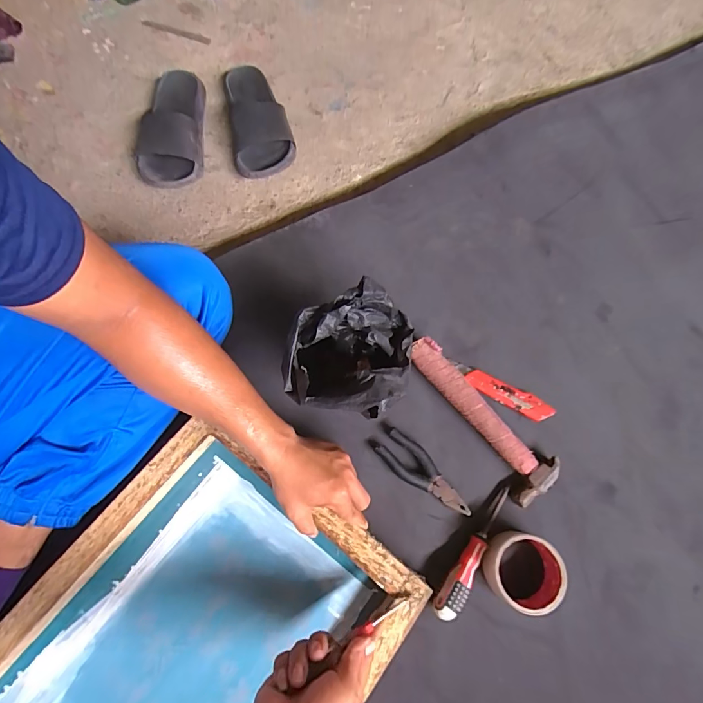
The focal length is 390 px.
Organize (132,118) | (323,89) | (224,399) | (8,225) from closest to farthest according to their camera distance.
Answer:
1. (8,225)
2. (224,399)
3. (132,118)
4. (323,89)

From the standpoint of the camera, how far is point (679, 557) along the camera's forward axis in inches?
20.13

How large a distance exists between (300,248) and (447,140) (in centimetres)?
38.5

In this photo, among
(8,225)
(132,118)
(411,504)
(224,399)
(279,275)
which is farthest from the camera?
(132,118)

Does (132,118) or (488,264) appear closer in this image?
(488,264)

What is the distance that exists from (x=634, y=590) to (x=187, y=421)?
2.022 ft

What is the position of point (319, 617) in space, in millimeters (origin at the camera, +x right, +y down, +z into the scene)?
(-40, 331, 491)

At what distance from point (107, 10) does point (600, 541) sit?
1.28m

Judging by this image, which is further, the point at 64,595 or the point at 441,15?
the point at 441,15

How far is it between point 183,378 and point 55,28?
855 mm

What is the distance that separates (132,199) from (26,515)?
519 millimetres

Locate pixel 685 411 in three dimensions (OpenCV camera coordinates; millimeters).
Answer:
(477, 85, 563)

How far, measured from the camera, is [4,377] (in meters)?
0.42

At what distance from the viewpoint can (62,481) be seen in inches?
18.25

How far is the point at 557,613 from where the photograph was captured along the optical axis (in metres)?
0.49

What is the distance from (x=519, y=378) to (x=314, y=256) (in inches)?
14.56

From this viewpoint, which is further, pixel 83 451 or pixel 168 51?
pixel 168 51

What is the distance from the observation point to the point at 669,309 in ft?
1.96

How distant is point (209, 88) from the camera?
760mm

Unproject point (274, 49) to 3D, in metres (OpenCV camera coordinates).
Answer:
(-0.159, -0.624, 0.816)

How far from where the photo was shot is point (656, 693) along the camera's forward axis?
467 mm

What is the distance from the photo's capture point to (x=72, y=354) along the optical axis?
44.0cm

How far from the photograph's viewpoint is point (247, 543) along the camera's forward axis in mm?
516
